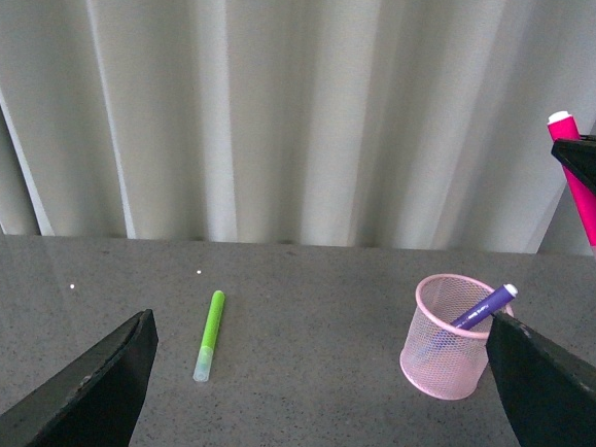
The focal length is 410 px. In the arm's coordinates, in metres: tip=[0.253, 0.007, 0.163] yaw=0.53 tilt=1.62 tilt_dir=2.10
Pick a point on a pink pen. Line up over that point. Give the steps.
Pink pen: at (563, 128)
Spot straight below the gripper: below the picture
Gap right in the picture: about 0.174 m
Gap up in the picture: about 0.187 m
Picture right, in the arm's axes = (cos(yaw), sin(yaw)) = (cos(0.53), sin(0.53)) = (0.863, 0.506)
Picture up, in the arm's axes = (-sin(yaw), cos(yaw)) = (-0.506, 0.863)
Move = gap right * picture right + gap up * picture up = 0.174 * (0.863, 0.506) + 0.187 * (-0.506, 0.863) = (0.056, 0.249) m
New position = tip + move = (0.253, 0.007) + (0.056, 0.249) = (0.309, 0.256) m
Distance to move = sqrt(0.056^2 + 0.249^2) = 0.255 m
Lined up before moving (within 0.02 m)? 0.255 >= 0.02, so no
